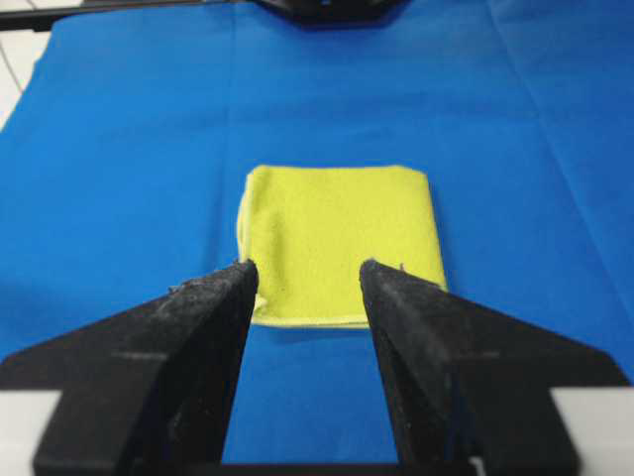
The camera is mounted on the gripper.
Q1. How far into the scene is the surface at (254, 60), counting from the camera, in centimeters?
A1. about 69.5 centimeters

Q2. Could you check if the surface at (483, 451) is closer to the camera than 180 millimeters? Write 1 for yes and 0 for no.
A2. 1

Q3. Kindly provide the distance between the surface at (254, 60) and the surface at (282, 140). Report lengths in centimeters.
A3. about 15.6 centimeters

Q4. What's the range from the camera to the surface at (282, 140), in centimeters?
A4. about 58.5 centimeters

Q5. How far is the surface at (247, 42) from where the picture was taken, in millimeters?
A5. about 726 millimeters

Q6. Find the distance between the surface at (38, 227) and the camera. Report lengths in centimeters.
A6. about 51.4 centimeters

